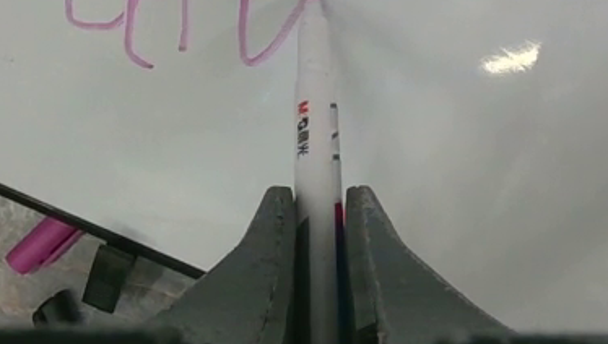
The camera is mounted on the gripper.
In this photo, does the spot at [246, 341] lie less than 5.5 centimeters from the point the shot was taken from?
nope
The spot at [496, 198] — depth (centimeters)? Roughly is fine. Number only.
22
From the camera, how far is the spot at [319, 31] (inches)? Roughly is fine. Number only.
7
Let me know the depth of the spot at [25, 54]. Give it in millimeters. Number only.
226
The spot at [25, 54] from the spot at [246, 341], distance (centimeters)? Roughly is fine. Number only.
18
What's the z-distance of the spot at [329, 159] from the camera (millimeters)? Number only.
137
